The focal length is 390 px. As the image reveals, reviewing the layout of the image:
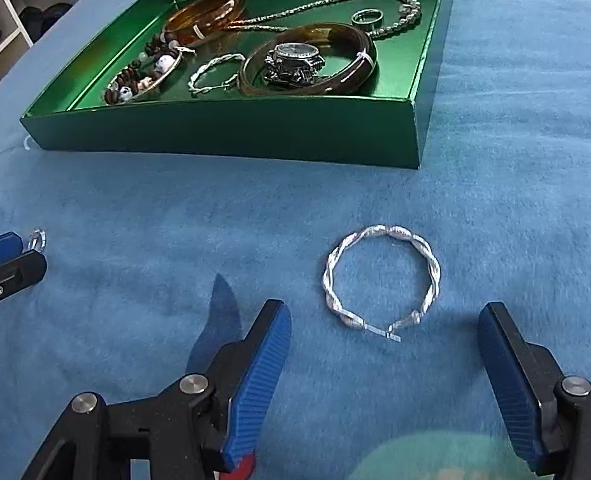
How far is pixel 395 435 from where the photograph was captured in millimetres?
102

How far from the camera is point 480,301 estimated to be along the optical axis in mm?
113

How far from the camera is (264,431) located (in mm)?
115

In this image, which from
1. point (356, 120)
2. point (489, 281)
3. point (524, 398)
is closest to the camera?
point (524, 398)

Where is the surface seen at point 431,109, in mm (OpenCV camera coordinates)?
(58, -57, 158)

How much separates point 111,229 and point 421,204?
15.0 centimetres

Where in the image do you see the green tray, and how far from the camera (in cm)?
(223, 137), 17.3 cm

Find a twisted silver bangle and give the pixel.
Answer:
[382,281]

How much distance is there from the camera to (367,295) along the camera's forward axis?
0.127 metres

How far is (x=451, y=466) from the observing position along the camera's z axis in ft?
0.300

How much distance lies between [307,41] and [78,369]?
21.5cm

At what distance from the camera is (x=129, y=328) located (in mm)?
152

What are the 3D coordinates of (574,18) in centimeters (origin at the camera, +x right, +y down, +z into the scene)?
(17.1, -14.2, 17.3)

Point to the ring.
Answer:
(35, 241)

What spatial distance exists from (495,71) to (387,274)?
122 millimetres

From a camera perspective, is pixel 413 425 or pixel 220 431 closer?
pixel 220 431

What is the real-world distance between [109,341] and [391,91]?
172 mm

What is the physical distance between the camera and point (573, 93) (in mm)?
142

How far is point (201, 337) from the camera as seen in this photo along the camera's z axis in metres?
0.139

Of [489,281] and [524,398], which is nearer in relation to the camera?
[524,398]
